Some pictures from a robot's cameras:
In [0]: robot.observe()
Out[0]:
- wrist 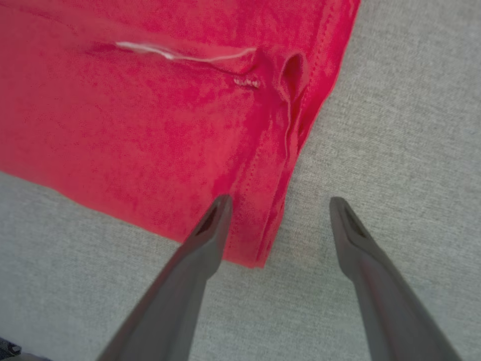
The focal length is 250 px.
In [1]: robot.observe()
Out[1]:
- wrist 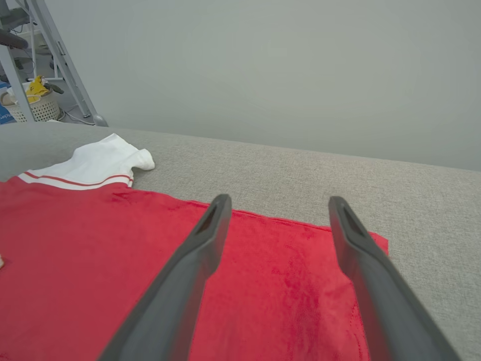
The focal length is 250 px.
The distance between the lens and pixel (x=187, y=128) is 70 centimeters.
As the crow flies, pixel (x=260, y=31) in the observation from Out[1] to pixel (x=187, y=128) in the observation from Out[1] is 33 centimeters.
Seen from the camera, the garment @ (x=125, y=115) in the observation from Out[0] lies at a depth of 13 centimeters.
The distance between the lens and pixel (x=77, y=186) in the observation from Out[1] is 32 centimeters.
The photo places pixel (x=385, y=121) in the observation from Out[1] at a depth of 47 centimeters.
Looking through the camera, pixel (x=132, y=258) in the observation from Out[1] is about 23 centimeters away.
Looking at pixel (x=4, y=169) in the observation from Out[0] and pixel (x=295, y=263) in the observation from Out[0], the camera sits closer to pixel (x=295, y=263) in the observation from Out[0].
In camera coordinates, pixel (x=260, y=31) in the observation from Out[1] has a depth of 46 centimeters.
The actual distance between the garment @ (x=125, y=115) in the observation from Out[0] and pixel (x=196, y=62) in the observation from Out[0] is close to 4 centimeters.
